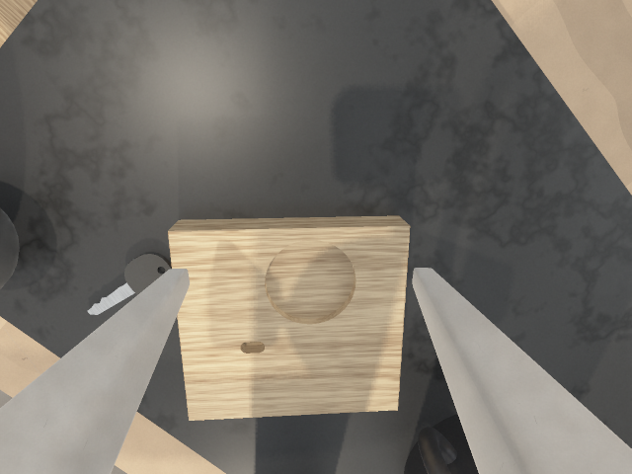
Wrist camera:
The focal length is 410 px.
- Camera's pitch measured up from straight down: 17°
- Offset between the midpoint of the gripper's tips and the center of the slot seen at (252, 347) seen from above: 0.062 m
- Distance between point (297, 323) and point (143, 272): 0.083 m
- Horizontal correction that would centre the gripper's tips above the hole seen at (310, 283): 0.024 m
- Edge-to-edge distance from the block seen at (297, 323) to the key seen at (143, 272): 0.004 m
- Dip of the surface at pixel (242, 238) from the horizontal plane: 0°
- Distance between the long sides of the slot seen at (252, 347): 0.007 m
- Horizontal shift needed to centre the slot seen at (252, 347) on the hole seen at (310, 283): 0.045 m
